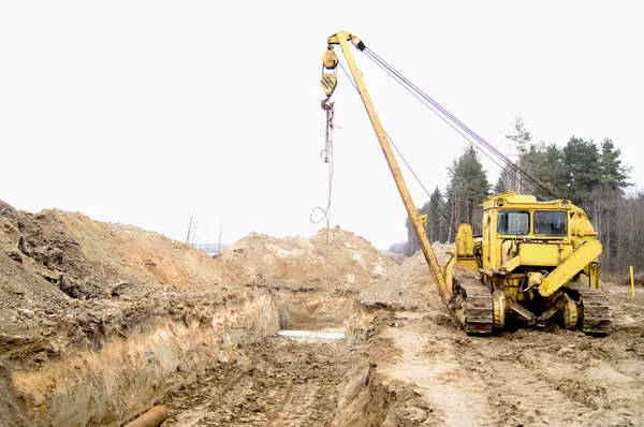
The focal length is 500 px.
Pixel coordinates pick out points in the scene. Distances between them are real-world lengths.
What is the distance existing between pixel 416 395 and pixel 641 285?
95.5 ft

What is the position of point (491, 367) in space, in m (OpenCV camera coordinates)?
(2.60, 2.37, 7.62)

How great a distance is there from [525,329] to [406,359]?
3.95m

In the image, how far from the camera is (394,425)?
555 centimetres

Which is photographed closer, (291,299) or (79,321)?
(79,321)

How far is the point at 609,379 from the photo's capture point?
6.55m

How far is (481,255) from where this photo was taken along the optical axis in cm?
1327

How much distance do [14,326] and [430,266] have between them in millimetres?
9992

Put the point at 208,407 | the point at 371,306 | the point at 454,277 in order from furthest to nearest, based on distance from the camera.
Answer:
the point at 371,306 > the point at 454,277 > the point at 208,407

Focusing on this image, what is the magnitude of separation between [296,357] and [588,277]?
9.25 metres

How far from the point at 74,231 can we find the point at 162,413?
31.6ft

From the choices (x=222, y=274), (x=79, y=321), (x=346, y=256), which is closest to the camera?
(x=79, y=321)

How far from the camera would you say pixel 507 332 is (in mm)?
10914

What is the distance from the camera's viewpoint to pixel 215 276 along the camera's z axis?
25484 mm

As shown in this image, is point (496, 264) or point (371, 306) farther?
point (371, 306)

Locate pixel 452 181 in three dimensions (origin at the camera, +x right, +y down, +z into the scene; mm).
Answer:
(13870, -3368, 52719)

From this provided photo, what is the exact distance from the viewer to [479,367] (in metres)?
7.62

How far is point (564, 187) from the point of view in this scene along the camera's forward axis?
132 ft

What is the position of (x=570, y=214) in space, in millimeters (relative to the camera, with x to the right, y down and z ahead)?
(5447, 12, 10867)

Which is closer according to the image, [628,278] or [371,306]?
[371,306]

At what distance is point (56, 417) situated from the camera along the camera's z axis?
6793mm

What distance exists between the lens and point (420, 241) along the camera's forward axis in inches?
529

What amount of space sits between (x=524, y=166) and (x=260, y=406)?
38.5m
